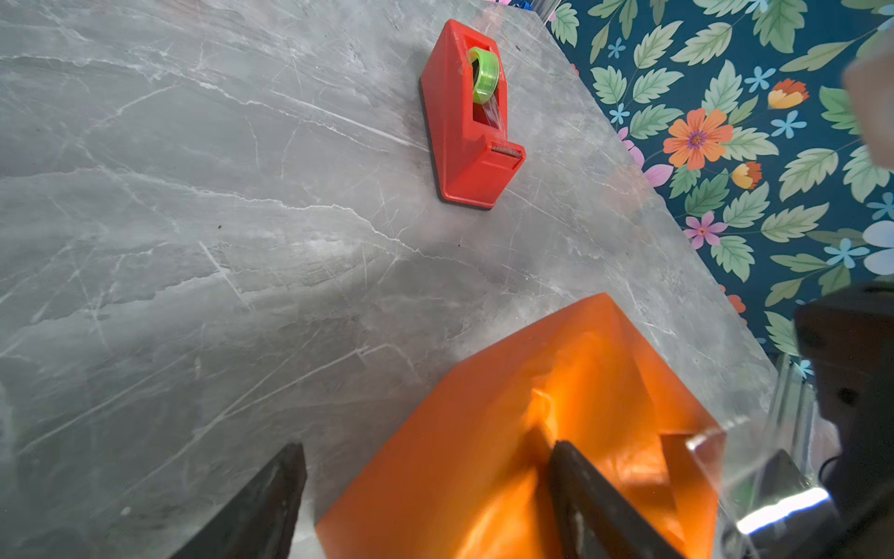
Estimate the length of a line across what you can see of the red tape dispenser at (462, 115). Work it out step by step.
Real span ≈ 7.7 cm
Edge pixels: (427, 122), (506, 107)
Span in pixels = √((506 − 427)² + (122 − 107)²) = 80 px
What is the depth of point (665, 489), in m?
0.095
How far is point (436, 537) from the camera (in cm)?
7.9
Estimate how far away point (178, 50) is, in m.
0.233
